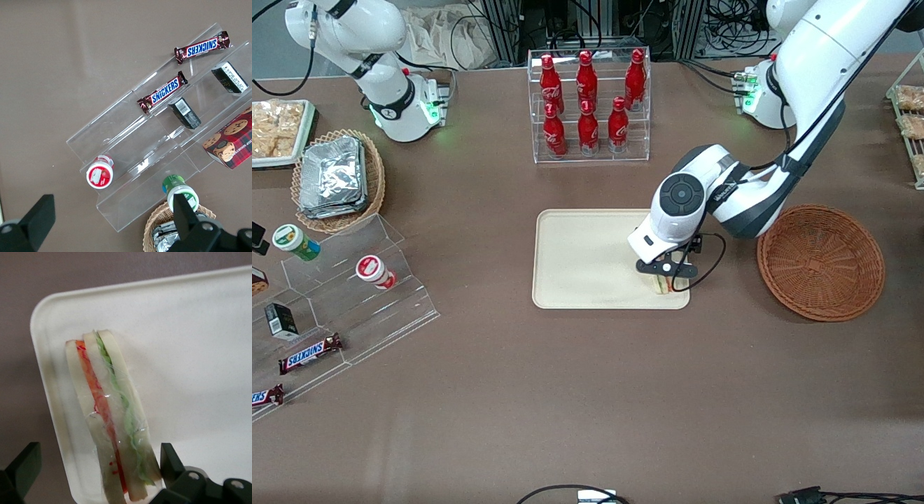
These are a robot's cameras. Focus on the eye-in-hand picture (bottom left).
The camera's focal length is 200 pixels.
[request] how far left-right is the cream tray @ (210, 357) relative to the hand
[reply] The side offset from the fingertips to the cream tray @ (210, 357) works out to 0.111m to the right.
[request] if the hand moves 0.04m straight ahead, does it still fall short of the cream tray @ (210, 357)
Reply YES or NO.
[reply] YES
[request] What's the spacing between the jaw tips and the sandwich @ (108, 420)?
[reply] Measured from the fingertips, the sandwich @ (108, 420) is 0.027m away.
